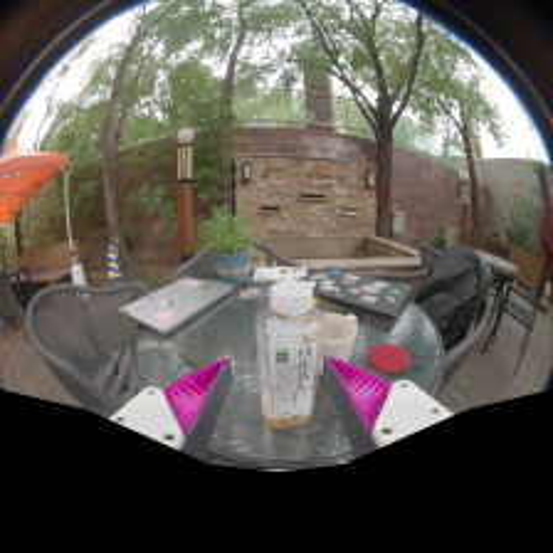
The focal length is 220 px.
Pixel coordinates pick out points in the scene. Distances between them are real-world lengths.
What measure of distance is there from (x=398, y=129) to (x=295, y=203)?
2.768 m

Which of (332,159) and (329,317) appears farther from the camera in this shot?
(332,159)

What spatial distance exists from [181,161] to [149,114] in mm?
1201

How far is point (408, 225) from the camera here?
3729 millimetres

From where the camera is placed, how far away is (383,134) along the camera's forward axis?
3041 millimetres

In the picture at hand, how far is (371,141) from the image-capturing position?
127.20 inches

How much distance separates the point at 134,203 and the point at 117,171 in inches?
25.13

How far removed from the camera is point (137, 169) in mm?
2232

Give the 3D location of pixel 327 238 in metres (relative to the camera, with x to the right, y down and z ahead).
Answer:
(0.840, -0.633, 3.585)

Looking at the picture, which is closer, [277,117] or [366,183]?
[277,117]

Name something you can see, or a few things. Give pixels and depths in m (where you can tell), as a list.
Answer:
- clear plastic bottle (292, 361)
- potted plant (230, 240): 0.690 m
- round glass table (235, 415)
- pale cup (334, 327): 0.361 m
- brick wall (322, 186): 3.353 m

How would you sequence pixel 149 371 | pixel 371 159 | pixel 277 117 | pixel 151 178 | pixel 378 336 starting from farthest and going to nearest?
pixel 371 159 → pixel 277 117 → pixel 151 178 → pixel 378 336 → pixel 149 371

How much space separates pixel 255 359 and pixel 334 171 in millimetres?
3652

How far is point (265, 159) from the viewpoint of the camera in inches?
119.00

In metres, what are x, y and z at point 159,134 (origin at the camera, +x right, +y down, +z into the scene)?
(-1.634, -1.939, 2.133)

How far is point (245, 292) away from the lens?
26.67 inches

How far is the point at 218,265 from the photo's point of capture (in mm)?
703

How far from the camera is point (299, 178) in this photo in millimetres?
3245
